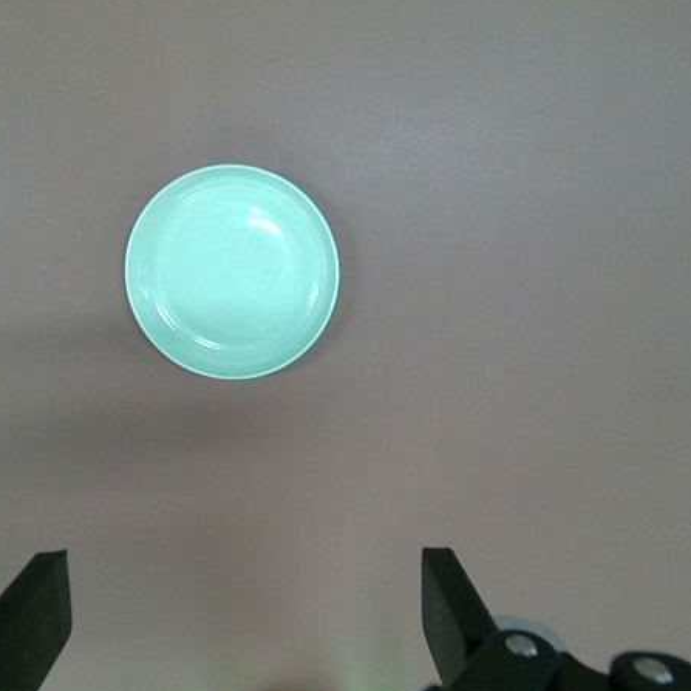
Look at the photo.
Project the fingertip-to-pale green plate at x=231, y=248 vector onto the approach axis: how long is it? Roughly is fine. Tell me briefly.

421 mm ahead.

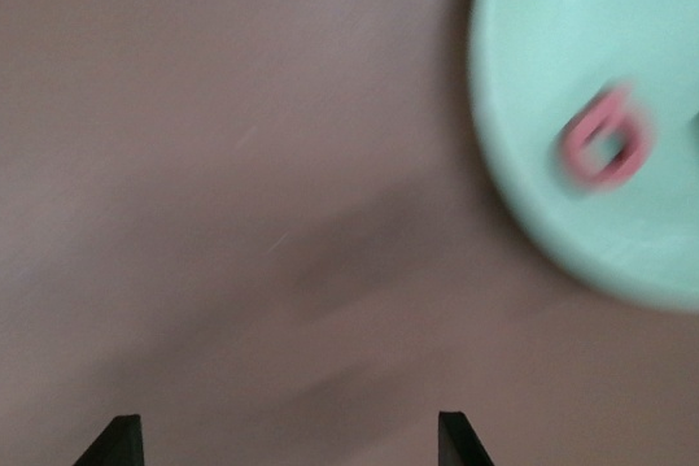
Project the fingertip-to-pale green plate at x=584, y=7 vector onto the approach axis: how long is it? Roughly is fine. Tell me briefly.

40 mm ahead.

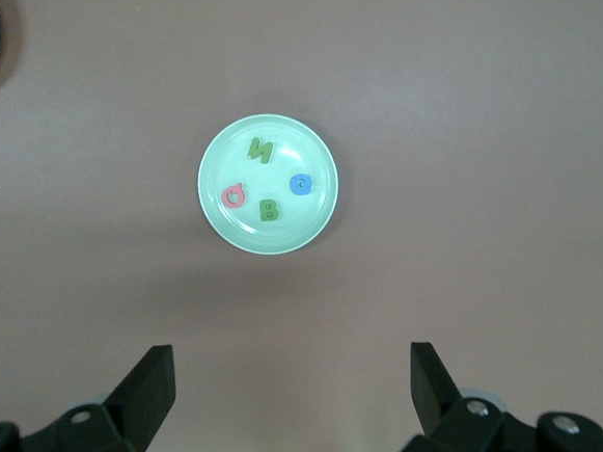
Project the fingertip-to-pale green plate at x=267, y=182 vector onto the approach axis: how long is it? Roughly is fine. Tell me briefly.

433 mm ahead.

